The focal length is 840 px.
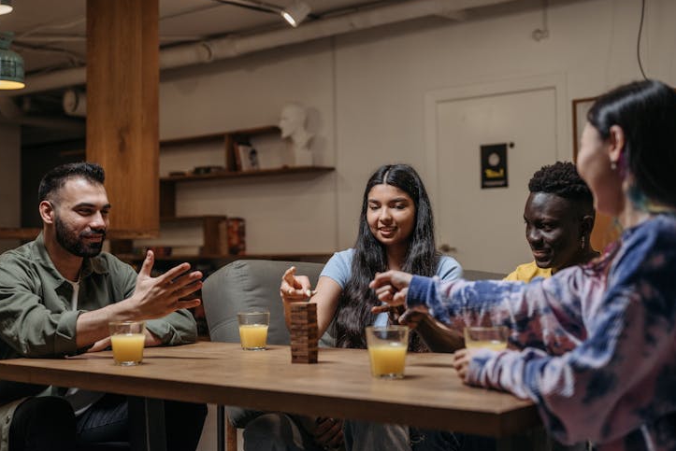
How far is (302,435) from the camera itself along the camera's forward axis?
246 cm

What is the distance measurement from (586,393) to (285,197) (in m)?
6.14

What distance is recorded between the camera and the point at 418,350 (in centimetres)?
257

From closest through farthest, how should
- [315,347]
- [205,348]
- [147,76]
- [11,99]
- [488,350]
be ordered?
[488,350], [315,347], [205,348], [147,76], [11,99]

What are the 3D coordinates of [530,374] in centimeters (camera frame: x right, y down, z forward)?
(32, 25, 140)

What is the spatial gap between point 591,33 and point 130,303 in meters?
4.56

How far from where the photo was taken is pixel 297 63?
23.9ft

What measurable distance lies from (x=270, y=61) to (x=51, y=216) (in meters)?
5.05

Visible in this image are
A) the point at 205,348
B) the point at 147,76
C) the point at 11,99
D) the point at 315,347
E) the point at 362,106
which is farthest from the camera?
the point at 11,99

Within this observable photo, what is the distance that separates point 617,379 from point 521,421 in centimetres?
17

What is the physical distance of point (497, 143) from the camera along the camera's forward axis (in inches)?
244

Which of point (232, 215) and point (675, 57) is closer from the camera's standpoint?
point (675, 57)

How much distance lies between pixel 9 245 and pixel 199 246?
10.4 ft

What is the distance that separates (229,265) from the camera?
9.98 feet

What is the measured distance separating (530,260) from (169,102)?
4.01 meters

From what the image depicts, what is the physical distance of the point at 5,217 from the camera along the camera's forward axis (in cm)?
986

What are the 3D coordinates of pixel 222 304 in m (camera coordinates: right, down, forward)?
(-0.40, 0.28, 2.95)

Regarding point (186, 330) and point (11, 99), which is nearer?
point (186, 330)

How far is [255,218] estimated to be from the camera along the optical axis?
7565mm

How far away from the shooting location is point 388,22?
21.2ft

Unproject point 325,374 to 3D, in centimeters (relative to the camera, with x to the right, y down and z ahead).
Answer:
(-3, 32, 178)

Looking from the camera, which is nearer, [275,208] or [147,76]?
[147,76]

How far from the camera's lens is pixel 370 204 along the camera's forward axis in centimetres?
283
